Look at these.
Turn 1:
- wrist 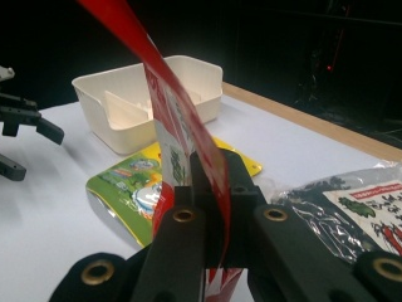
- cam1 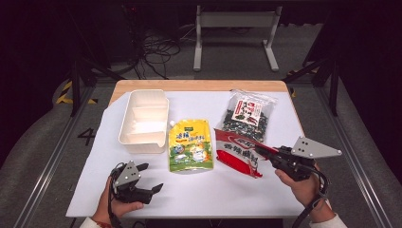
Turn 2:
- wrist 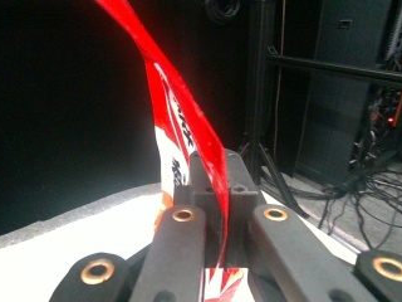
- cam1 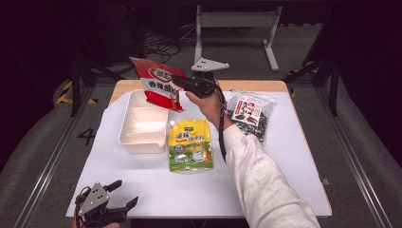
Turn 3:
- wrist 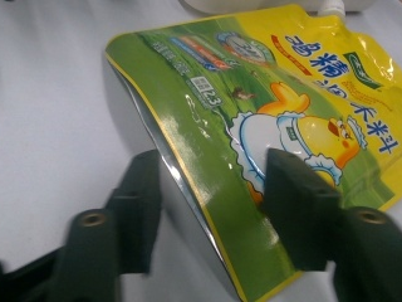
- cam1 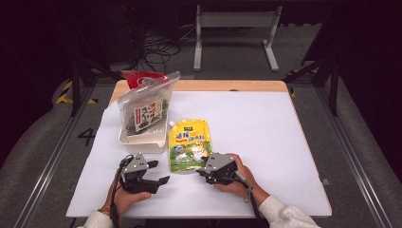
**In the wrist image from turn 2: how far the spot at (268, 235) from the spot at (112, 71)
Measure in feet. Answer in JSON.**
{"result_ft": 3.8}

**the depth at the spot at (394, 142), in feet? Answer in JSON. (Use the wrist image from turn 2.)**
{"result_ft": 5.6}

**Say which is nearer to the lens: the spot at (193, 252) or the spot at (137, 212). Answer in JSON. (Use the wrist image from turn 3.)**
{"result": "spot at (137, 212)"}

